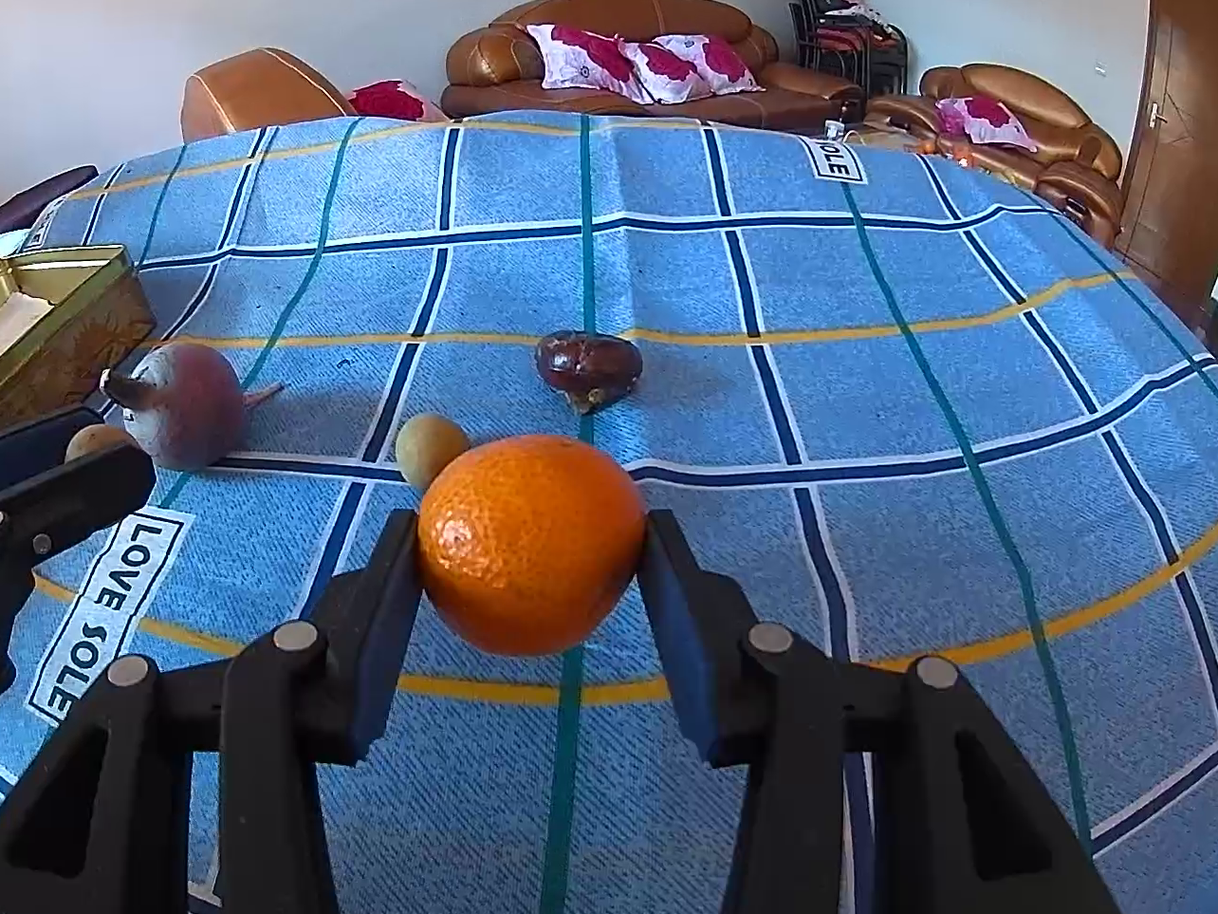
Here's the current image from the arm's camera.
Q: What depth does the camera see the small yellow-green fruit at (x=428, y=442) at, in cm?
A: 18.5
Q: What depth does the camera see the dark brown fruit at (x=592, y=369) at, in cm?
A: 20.4
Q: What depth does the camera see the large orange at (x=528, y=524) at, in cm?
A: 9.5
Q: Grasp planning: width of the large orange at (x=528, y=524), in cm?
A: 4.0
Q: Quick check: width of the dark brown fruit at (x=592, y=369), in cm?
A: 3.4
